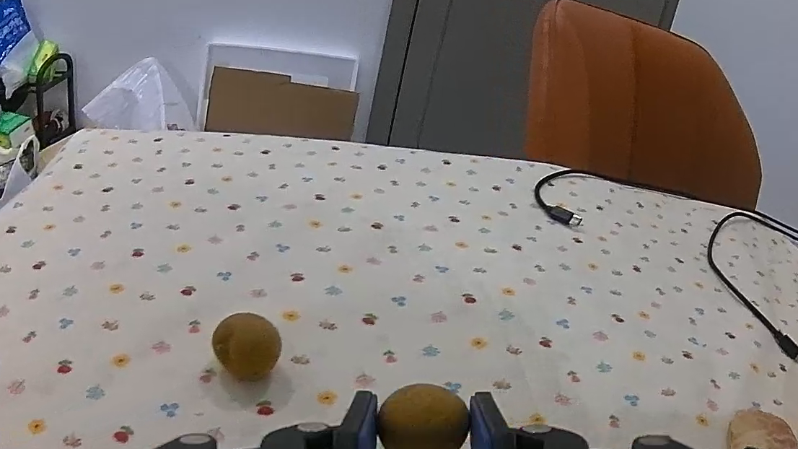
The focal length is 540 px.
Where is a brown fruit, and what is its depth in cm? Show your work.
Pixel: (245, 344)
Edges: (222, 320), (271, 369)
Apparent span = √((271 − 222)² + (369 − 320)²) = 69 px
True span ≈ 2.7 cm
Distance from the camera = focal length × true span / apparent span = 540 × 2.7 / 69 = 21.1 cm
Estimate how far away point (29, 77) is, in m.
1.18
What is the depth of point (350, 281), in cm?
27.2
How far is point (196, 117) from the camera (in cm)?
149.1
